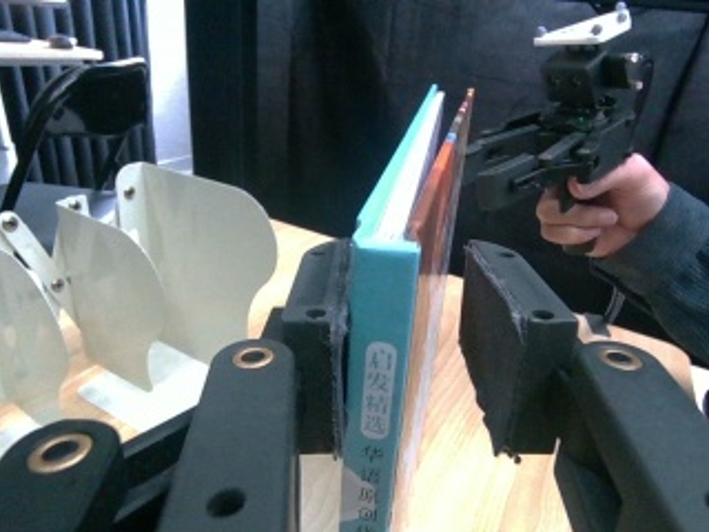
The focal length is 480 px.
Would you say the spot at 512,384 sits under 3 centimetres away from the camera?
no
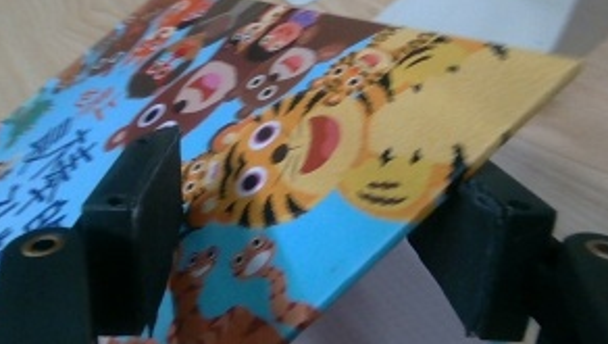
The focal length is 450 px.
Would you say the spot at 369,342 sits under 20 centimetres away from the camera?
yes
